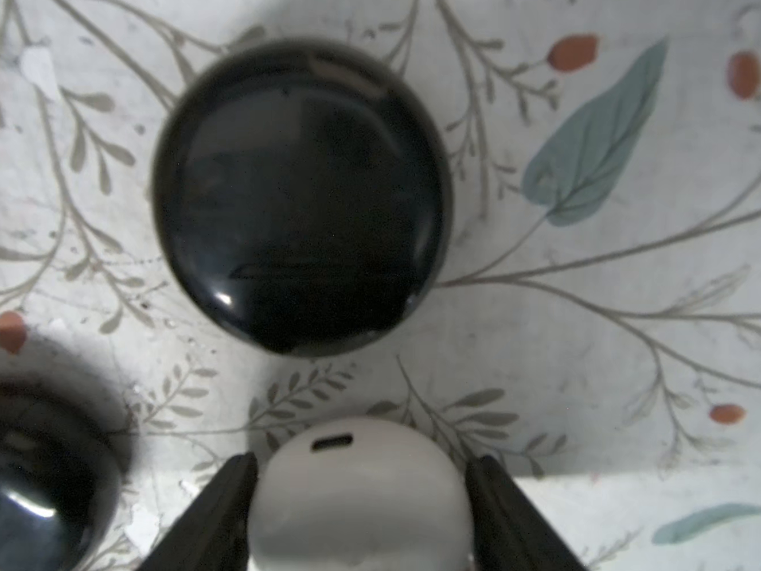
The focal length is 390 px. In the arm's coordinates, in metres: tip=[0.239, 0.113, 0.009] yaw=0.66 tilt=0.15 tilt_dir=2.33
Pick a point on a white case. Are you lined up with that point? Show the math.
White case: pixel (354, 521)
Going straight down, the gripper lands at: (367, 476)
Offset right in the image ~ -0.002 m
Offset up in the image ~ 0.007 m, ignoring height (the point only appears below the landing spot because of the viewpoint)
Image right, in the arm's axes = (cos(yaw), sin(yaw)) = (cos(0.66), sin(0.66)) = (0.790, 0.613)
Image up, in the arm's axes = (-sin(yaw), cos(yaw)) = (-0.613, 0.790)
Move = offset right * image right + offset up * image up = -0.002 * (0.790, 0.613) + 0.007 * (-0.613, 0.790) = (-0.006, 0.004) m
Target = tip + move = (0.239, 0.113) + (-0.006, 0.004) = (0.233, 0.117) m
Length of the move = sqrt((-0.006)**2 + 0.004**2) = 0.007 m
Lined up (within 0.02 m)? 0.007 < 0.02, so yes
